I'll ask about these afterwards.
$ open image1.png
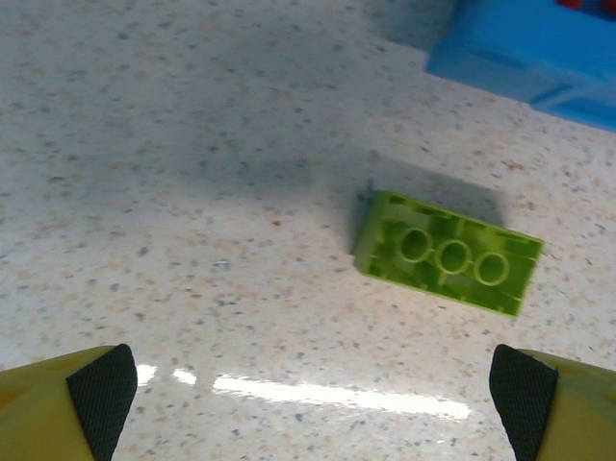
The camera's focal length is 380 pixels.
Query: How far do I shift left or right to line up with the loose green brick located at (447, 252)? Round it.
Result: Around 0.05 metres right.
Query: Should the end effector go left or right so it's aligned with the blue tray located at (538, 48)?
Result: Easy: right.
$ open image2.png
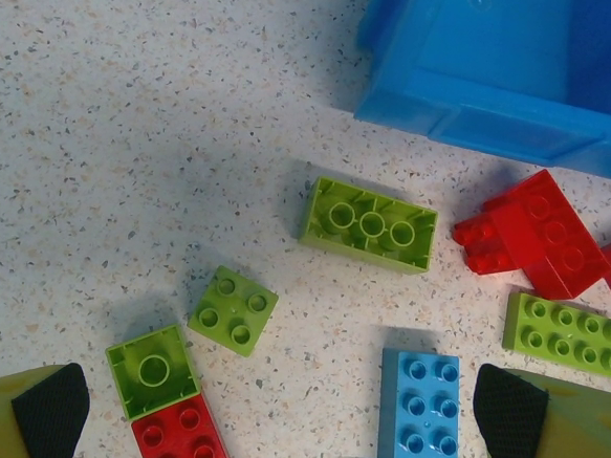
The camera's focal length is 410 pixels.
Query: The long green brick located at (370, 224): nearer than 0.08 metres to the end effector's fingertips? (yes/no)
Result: No.
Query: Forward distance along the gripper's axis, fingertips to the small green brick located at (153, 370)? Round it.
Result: About 0.06 metres.
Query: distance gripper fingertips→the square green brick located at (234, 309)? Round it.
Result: 0.09 metres, roughly.
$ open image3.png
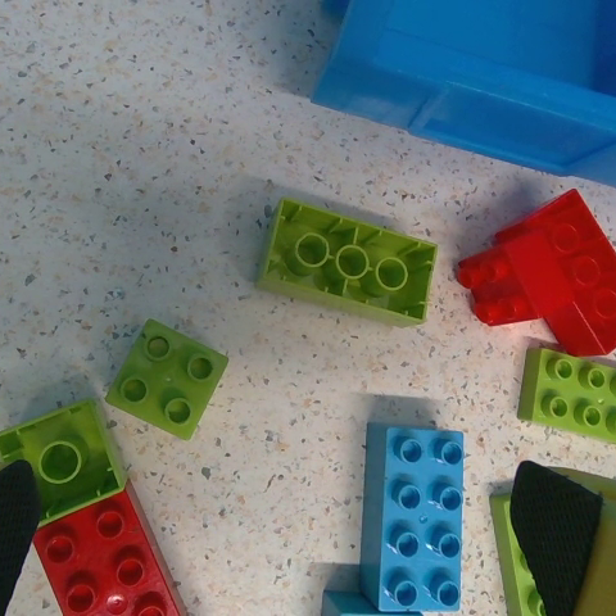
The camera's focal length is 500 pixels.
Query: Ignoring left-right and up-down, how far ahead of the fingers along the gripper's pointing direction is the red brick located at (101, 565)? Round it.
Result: That'd be 0.04 metres.
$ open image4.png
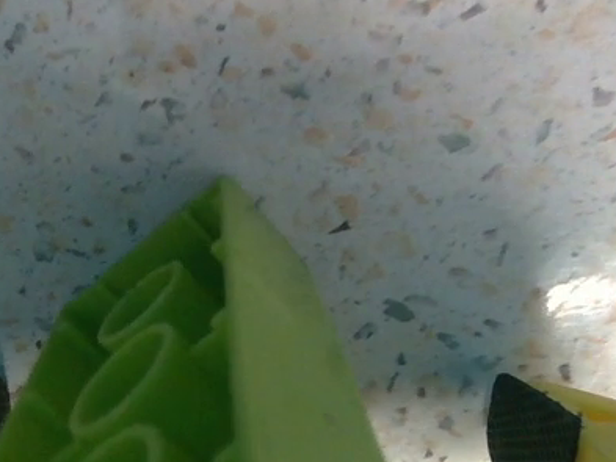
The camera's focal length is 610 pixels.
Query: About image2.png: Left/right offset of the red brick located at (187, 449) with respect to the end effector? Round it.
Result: About 0.04 metres left, I think.
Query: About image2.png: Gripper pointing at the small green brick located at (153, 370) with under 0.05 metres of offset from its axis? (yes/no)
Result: No.
